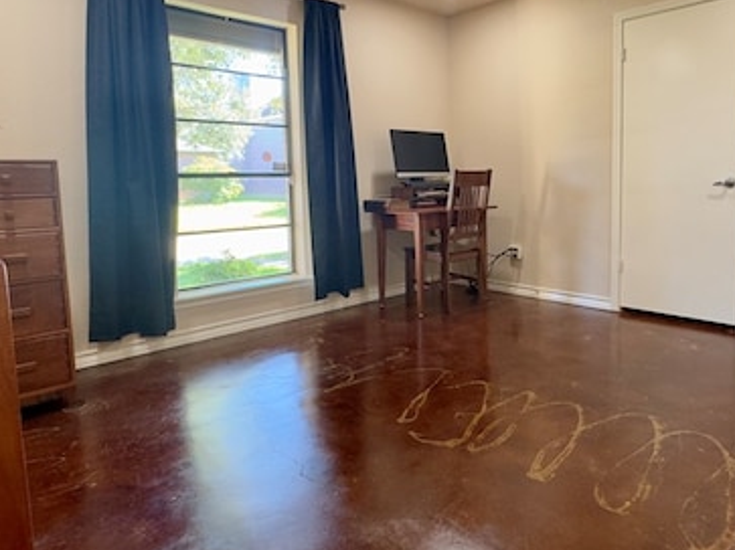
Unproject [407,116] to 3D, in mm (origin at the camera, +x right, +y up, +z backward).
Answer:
(376, 1400, -4427)

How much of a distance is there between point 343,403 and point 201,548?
955 mm

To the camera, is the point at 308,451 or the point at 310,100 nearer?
the point at 308,451

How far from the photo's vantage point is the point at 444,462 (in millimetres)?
1926

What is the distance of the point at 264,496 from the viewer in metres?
1.84

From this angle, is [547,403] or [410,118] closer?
[547,403]

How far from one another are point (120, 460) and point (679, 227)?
3.35 metres

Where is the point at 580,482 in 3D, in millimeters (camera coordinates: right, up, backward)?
(720, -685, -1728)

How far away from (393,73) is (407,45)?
1.04 feet

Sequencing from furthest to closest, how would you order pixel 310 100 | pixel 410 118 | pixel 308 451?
pixel 410 118 > pixel 310 100 > pixel 308 451

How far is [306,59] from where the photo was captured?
3705mm

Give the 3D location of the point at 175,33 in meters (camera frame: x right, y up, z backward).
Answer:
(-1.18, 1.54, -3.35)

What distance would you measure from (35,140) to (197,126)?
0.89 m

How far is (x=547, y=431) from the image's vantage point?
207cm

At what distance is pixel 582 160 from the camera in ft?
12.4

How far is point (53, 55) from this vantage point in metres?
2.93

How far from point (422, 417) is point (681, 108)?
2.63 m

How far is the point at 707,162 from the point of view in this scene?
3.04 metres

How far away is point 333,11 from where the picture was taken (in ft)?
12.3

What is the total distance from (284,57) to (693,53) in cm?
282

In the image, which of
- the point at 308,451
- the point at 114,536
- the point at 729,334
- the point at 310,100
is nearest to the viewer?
the point at 114,536

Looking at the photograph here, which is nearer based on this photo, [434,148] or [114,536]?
[114,536]

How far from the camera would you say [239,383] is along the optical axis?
9.25ft
